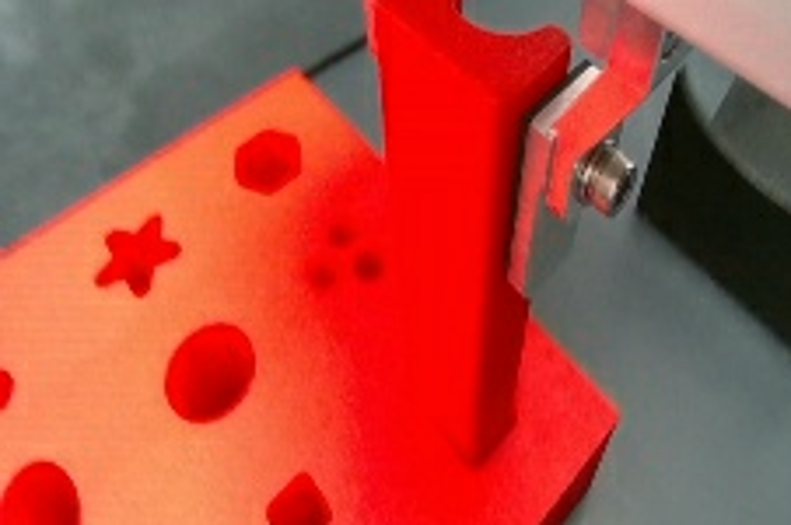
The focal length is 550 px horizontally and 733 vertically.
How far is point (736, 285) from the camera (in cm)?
29.2
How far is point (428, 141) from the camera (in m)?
0.13
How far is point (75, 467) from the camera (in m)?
0.20
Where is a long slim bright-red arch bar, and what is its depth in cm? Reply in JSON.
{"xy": [460, 96], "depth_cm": 11.4}
